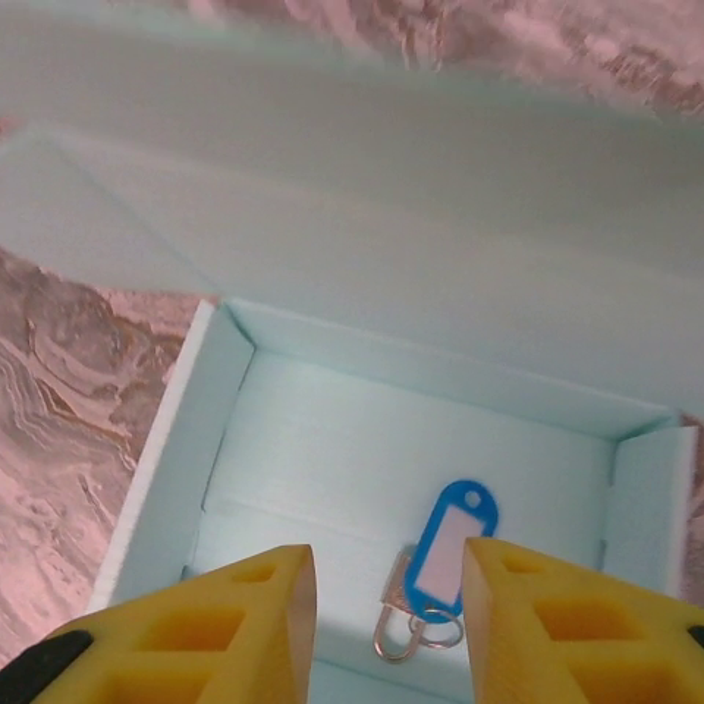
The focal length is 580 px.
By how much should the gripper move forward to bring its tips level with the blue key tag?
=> 3.4in
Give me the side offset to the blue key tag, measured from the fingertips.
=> right: 1.1in
